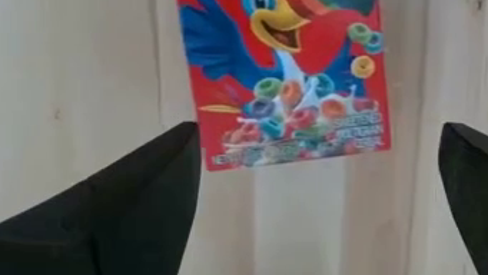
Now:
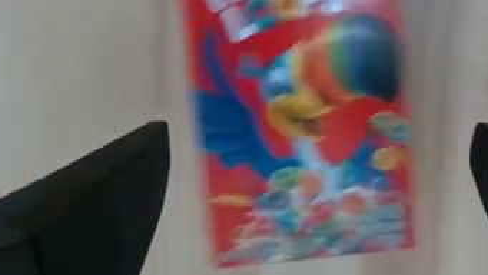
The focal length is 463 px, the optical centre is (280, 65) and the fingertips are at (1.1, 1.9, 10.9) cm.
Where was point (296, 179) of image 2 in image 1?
[278, 88]
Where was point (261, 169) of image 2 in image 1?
[244, 80]
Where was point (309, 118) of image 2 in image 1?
[288, 30]
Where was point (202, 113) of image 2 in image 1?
[189, 27]
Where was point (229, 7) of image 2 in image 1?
out of view
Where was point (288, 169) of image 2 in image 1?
[270, 79]
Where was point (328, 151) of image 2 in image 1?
[307, 61]
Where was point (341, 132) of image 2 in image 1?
[318, 43]
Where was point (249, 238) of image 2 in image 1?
[237, 143]
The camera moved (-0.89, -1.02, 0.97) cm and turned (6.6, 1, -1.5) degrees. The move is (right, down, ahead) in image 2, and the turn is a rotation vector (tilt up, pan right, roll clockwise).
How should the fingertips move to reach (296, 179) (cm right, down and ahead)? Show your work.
Same point in image 1: (278, 88)
Lens distortion: small
With the camera's turn undone = (278, 88) rotated by (-6.6, -1, 1.5) degrees = (269, 142)
Disparity in y = 142 − 179 = -37 px
Pixels from centre = 142 − 65 = 77 px
Depth = (focal length × move down − pixels from centre × move ahead) ÷ disparity = (463 × (-1.02) − 77 × 0.97) ÷ (-37) = (-472.26 − 74.69) ÷ (-37) = -546.95 ÷ (-37) = 14.8 cm
Right of the camera = (x − centre x) × depth ÷ focal length = (296 − 280) × 14.8 ÷ 463 = 0.5 cm
Down from the camera = (y − centre y) × depth ÷ focal length = (179 − 65) × 14.8 ÷ 463 = 3.6 cm
Offset = (right, down, depth) − fingertips = (0.5, 3.6, 14.8) − (1.1, 1.9, 10.9) = (-0.6, 1.7, 3.9) cm
Between the fingers? no
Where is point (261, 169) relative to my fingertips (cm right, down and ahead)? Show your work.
Same point in image 1: (244, 80)
Lens distortion: small
With the camera's turn undone = (244, 80) rotated by (-6.6, -1, 1.5) degrees = (234, 133)
Disparity in y = 133 − 169 = -36 px
Pixels from centre = 133 − 65 = 68 px
Depth = (focal length × move down − pixels from centre × move ahead) ÷ disparity = (463 × (-1.02) − 68 × 0.97) ÷ (-36) = (-472.26 − 65.96) ÷ (-36) = -538.22 ÷ (-36) = 15.0 cm
Right of the camera = (x − centre x) × depth ÷ focal length = (261 − 280) × 15.0 ÷ 463 = -0.6 cm
Down from the camera = (y − centre y) × depth ÷ focal length = (169 − 65) × 15.0 ÷ 463 = 3.4 cm
Offset = (right, down, depth) − fingertips = (-0.6, 3.4, 15.0) − (1.1, 1.9, 10.9) = (-1.7, 1.5, 4.1) cm
Between the fingers? no
